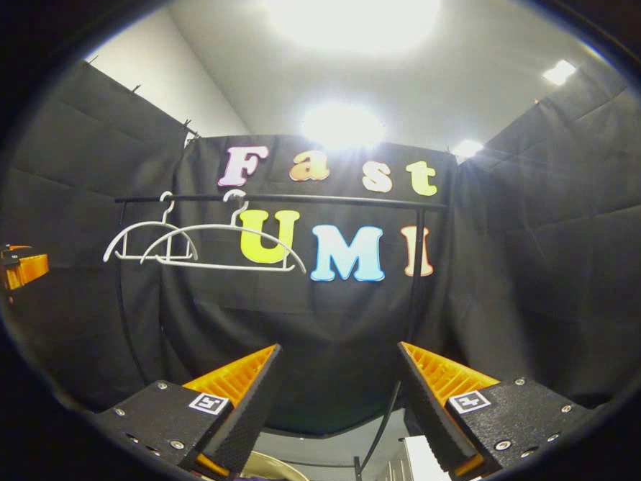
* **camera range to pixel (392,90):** 195 centimeters
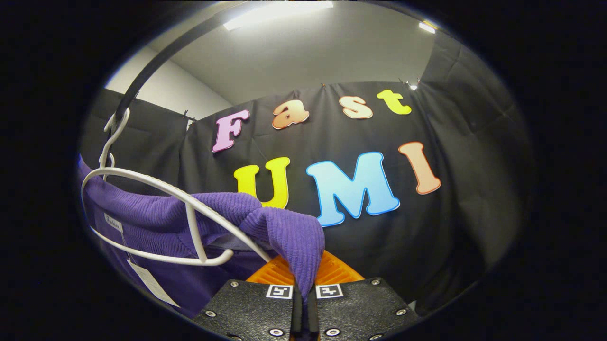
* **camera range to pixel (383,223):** 55 centimeters
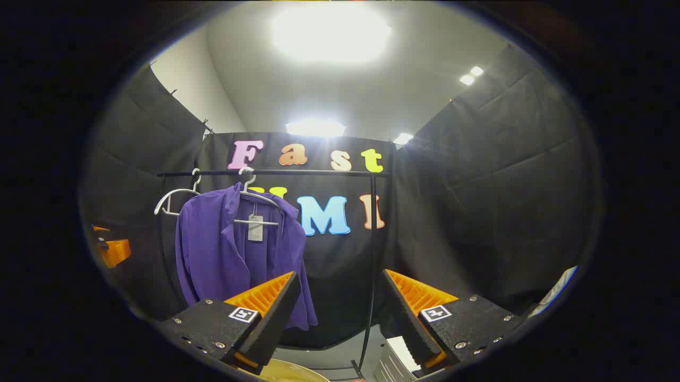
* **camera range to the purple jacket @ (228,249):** 38 centimeters
